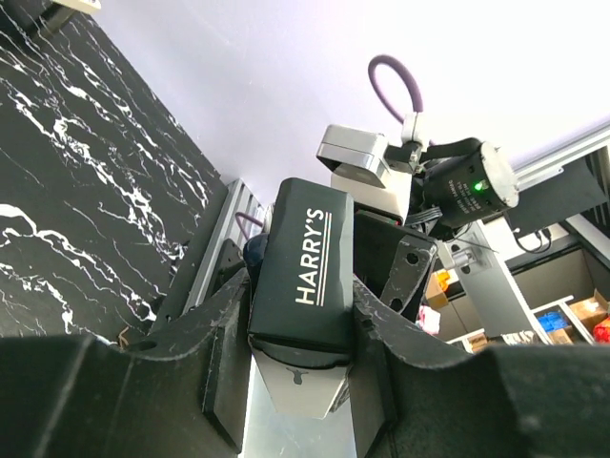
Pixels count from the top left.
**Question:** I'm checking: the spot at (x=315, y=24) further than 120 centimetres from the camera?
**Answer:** no

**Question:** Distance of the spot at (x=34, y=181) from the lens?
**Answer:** about 35.2 centimetres

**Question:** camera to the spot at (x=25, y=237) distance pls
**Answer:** about 31.9 centimetres

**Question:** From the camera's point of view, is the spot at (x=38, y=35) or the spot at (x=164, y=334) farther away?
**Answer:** the spot at (x=38, y=35)

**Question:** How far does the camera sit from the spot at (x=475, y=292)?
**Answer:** about 100.7 centimetres

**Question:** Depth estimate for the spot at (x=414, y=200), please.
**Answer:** about 31.7 centimetres

